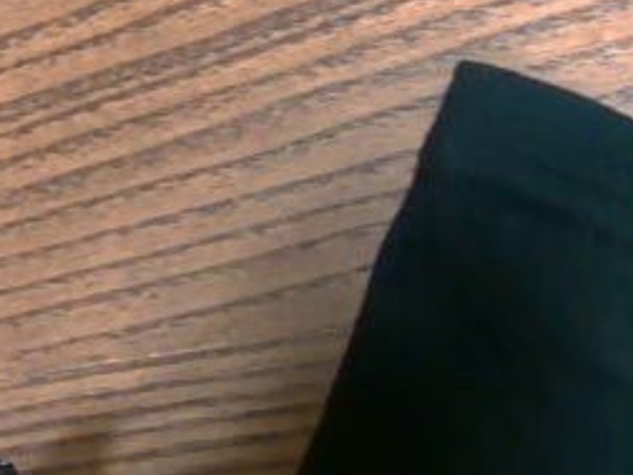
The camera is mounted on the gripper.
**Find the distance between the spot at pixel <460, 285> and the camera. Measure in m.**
0.121 m

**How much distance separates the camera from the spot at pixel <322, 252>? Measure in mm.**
128 mm

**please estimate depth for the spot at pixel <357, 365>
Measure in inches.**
4.8 in

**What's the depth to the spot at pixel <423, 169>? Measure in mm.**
126 mm

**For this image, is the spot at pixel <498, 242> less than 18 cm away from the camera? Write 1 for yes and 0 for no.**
1

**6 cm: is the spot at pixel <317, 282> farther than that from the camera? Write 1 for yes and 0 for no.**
1

